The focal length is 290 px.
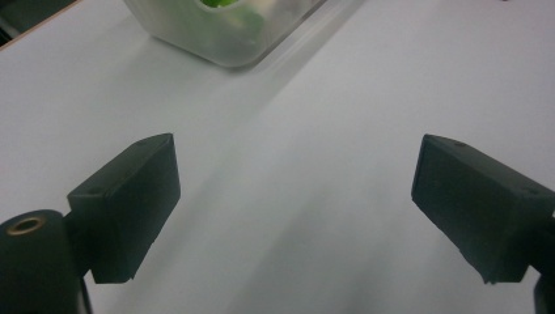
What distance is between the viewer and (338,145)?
0.16 meters

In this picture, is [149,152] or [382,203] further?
[382,203]

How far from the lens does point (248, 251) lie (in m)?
0.13

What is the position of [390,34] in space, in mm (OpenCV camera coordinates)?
(82, -89, 206)

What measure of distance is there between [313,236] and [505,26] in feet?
0.64

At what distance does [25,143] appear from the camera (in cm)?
20.6

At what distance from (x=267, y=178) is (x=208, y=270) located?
5.4cm

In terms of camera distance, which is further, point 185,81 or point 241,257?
point 185,81

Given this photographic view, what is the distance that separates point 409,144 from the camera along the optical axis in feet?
0.50

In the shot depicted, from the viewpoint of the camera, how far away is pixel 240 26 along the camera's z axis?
17.9 centimetres

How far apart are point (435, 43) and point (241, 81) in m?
0.14

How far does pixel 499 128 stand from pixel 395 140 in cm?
5.4

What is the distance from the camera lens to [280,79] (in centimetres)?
19.9

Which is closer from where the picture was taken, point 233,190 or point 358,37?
point 233,190

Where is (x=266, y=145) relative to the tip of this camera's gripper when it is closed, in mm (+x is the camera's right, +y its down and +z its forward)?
(-11, -2, 60)

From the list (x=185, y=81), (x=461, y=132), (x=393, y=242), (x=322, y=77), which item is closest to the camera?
(x=393, y=242)

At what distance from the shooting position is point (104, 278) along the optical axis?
0.07 meters

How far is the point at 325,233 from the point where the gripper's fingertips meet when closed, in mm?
51

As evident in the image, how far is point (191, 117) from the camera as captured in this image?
0.19m

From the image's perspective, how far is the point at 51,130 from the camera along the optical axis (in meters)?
0.21

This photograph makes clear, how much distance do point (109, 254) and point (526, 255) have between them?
9.6cm

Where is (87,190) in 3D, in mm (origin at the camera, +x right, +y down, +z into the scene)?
(-46, 8, 68)

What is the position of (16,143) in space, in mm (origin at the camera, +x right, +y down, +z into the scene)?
(-192, -10, 207)

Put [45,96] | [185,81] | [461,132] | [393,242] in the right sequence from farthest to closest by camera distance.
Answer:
1. [45,96]
2. [185,81]
3. [461,132]
4. [393,242]

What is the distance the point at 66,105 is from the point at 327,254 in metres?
0.23

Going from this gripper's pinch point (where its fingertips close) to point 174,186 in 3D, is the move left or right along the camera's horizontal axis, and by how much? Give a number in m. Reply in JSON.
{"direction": "left", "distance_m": 0.040}

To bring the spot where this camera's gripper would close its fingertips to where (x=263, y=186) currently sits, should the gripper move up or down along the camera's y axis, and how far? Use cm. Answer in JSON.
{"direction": "down", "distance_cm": 2.0}
